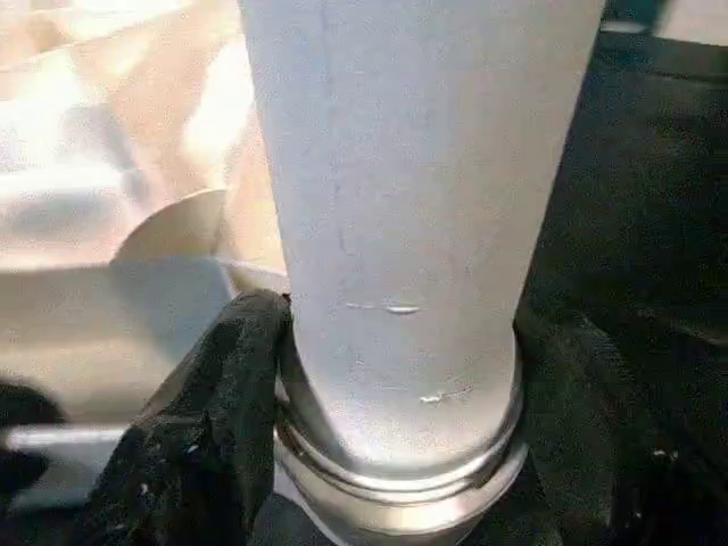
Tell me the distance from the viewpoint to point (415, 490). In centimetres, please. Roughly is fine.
Maybe 9 cm.
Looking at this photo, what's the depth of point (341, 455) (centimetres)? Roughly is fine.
The depth is 9 cm.
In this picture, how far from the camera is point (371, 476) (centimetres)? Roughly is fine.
About 9 cm.
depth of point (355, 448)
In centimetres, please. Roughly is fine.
9 cm, roughly.
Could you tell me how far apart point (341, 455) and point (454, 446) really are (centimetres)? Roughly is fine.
I'd say 2 cm.
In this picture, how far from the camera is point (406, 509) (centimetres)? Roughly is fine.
Close to 9 cm.
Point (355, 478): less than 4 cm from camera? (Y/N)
N
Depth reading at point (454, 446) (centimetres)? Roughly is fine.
Close to 9 cm.
